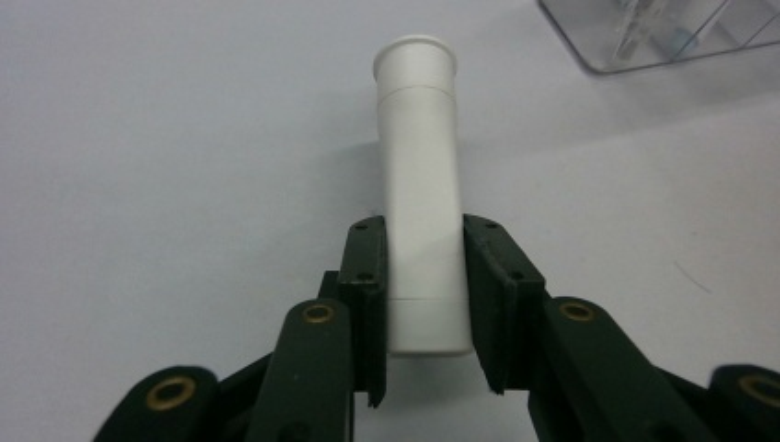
Planning a pinch grasp: is the white plastic tube narrower than the 3 cm finger gap? Answer yes or no.
Yes.
How far away does the white plastic tube sit from the point where this was shot? Tell me briefly.
8.6 cm, roughly.
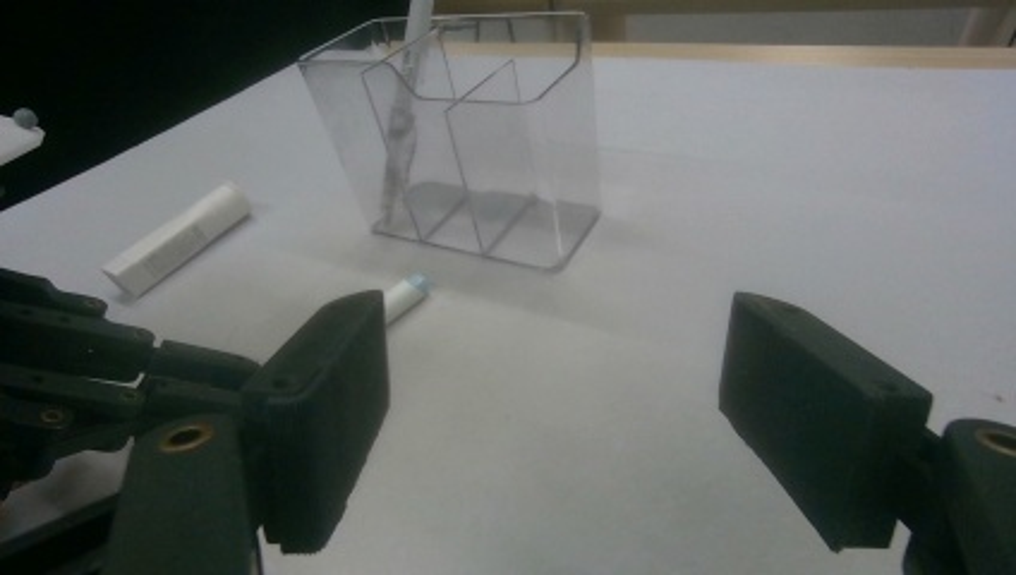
How far away does the stick sit from the point where this was shot? Tell me briefly.
31.5 cm, roughly.
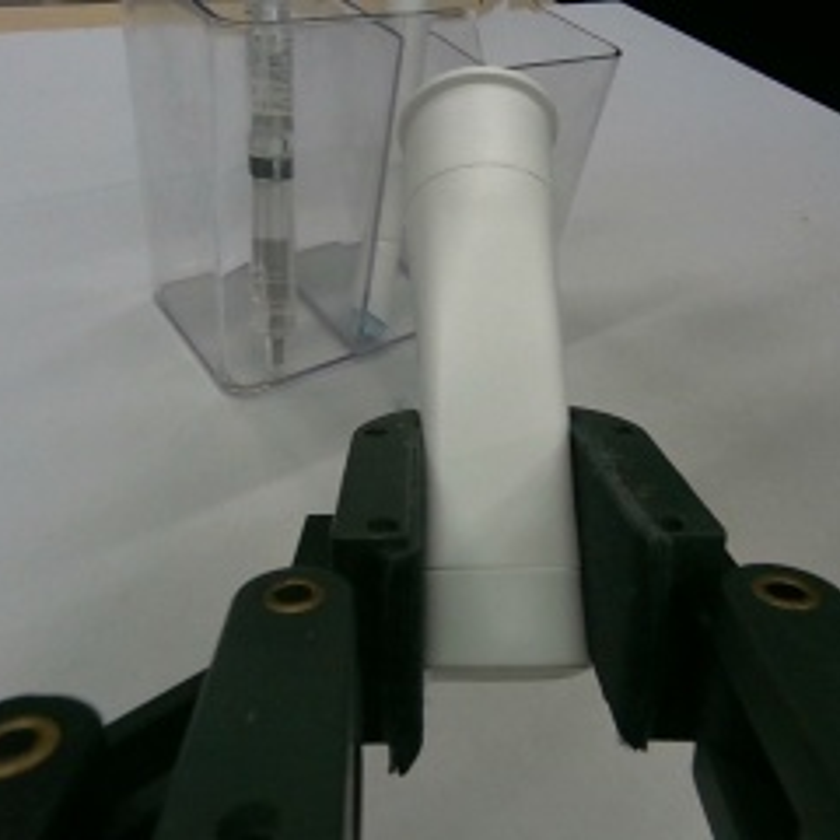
How far away does the white tube sit from the point where this was shot? Tell me briefly.
9.2 cm, roughly.
